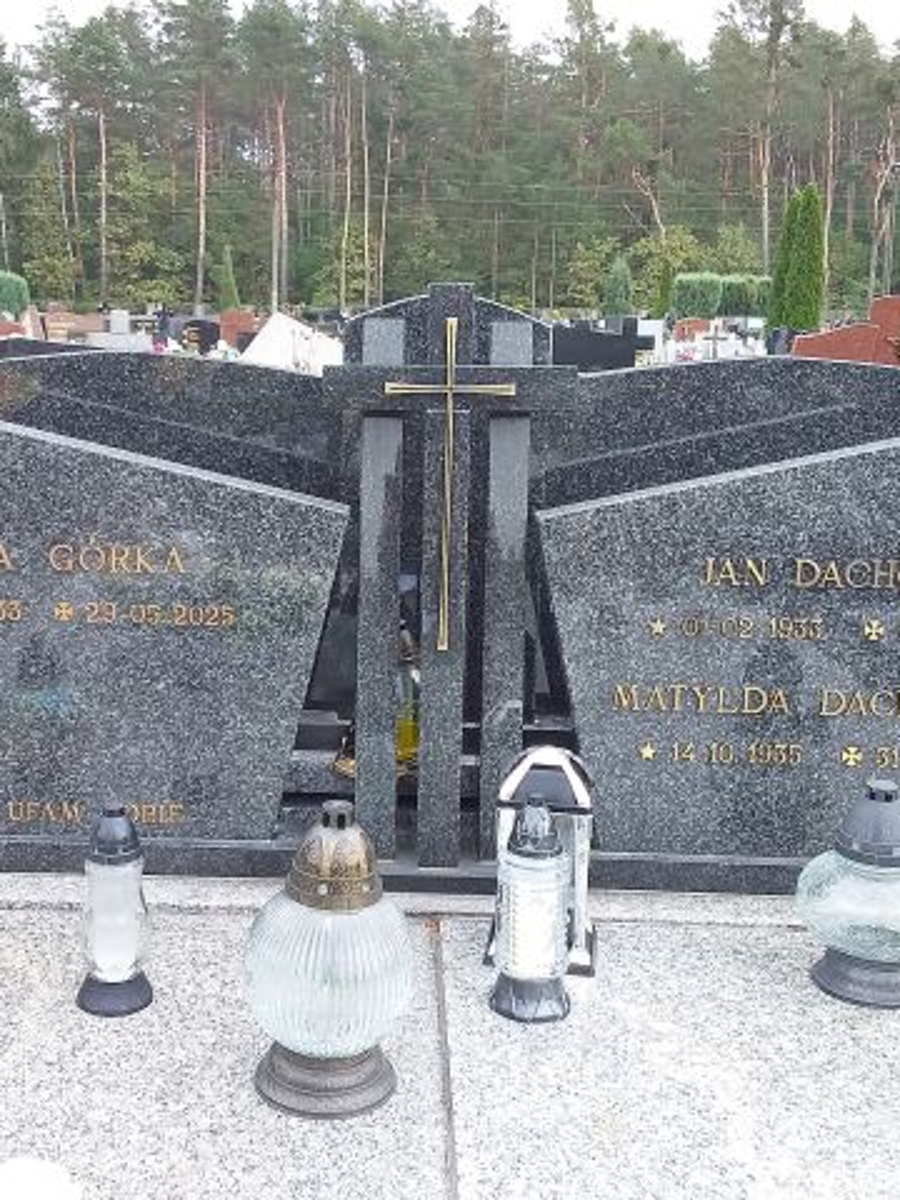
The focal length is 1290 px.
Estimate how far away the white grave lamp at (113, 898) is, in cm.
156.9
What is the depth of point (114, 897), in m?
1.52
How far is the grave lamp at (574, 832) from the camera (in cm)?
166.3
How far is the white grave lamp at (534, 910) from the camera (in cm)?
152.8
